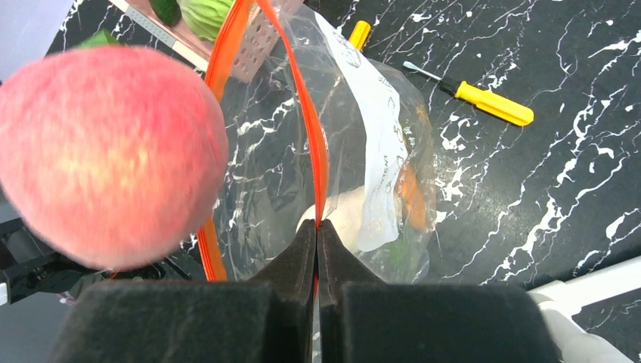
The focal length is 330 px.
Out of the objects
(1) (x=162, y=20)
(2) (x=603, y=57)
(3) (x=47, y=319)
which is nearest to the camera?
(2) (x=603, y=57)

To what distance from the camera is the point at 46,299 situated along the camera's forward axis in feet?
1.661

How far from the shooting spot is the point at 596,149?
33.6 centimetres

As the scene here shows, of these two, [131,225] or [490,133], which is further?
[490,133]

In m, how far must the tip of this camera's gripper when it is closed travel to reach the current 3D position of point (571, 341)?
0.233

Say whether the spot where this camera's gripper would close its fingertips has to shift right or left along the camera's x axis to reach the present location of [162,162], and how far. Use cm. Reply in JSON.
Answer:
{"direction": "left", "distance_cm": 4.2}

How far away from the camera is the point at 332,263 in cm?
9.3

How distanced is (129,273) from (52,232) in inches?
17.30

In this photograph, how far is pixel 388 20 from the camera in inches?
15.22

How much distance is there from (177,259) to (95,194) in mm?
408

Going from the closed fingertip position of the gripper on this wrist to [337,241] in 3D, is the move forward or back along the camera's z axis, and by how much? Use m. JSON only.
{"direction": "back", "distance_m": 0.035}

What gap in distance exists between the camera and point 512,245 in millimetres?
354

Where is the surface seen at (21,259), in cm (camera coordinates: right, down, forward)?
(-31.2, 7.7, 33.8)

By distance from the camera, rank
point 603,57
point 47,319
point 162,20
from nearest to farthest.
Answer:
1. point 603,57
2. point 162,20
3. point 47,319

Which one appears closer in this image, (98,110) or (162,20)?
(98,110)

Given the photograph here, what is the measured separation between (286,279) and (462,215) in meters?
0.330

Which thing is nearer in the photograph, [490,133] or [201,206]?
[201,206]

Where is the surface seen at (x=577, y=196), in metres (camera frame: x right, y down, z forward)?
(0.269, 0.012, 0.340)

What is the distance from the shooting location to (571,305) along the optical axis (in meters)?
0.311

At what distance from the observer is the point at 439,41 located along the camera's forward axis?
373 millimetres

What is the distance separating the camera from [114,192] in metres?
0.088

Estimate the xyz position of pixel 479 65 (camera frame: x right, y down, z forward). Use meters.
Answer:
(0.177, -0.133, 0.363)

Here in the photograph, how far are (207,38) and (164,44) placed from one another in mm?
120

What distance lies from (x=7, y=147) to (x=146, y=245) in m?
0.042

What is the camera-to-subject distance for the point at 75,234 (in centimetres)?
9.2

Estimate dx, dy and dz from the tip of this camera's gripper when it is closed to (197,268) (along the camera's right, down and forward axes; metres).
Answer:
(-0.167, 0.096, 0.299)

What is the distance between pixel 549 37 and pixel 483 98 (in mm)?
97
